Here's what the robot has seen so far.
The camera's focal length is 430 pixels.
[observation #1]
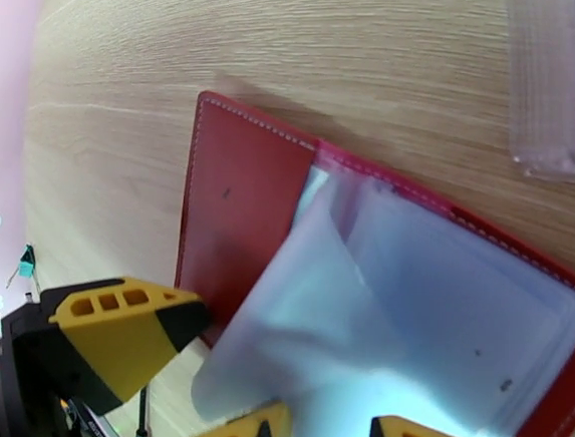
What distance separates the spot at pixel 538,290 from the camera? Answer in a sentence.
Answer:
Its depth is about 82 mm.
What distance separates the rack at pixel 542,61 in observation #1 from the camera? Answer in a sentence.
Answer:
It's roughly 79 mm from the lens.
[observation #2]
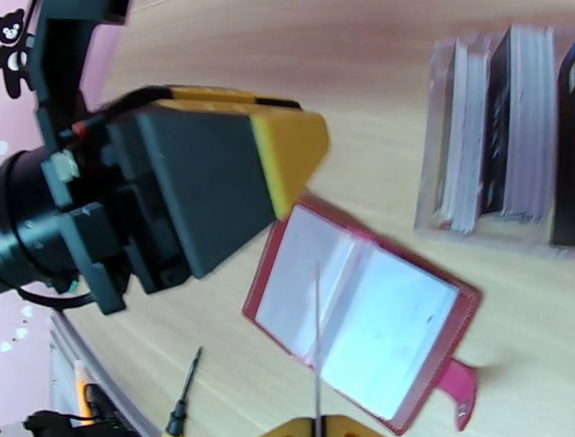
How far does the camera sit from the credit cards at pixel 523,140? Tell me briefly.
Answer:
Around 150 mm.
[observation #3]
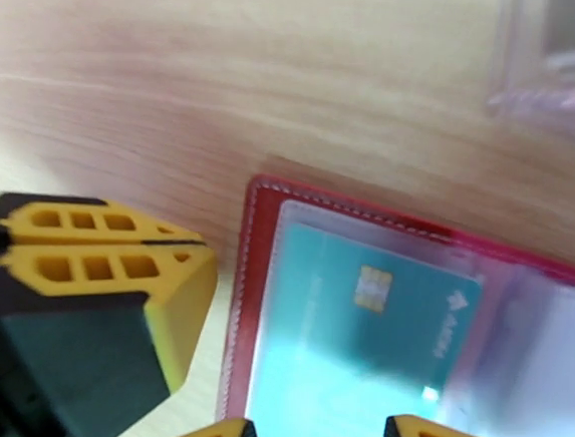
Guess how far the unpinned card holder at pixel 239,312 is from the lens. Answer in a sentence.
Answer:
That's 137 mm.
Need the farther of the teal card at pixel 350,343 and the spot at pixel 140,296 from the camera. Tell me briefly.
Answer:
Probably the teal card at pixel 350,343.
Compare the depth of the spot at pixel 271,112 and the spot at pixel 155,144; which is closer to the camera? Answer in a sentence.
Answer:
The spot at pixel 271,112 is the nearer one.
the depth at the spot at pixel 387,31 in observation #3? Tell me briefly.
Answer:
Looks like 102 mm.
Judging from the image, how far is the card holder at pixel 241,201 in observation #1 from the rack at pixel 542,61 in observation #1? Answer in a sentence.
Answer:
I get 110 mm.
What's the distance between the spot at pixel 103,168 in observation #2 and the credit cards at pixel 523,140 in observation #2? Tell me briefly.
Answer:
~161 mm
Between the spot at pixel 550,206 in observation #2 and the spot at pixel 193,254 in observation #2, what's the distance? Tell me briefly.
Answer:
About 139 mm, straight-line.
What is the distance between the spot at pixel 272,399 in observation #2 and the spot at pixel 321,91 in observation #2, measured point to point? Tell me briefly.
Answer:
Looks like 239 mm.
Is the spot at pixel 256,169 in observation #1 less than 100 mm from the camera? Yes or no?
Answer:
No
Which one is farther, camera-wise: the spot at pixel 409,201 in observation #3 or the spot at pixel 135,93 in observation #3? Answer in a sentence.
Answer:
The spot at pixel 135,93 in observation #3 is the more distant one.
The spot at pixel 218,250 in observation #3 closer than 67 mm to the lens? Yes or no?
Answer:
No
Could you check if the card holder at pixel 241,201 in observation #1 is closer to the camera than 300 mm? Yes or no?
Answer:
Yes
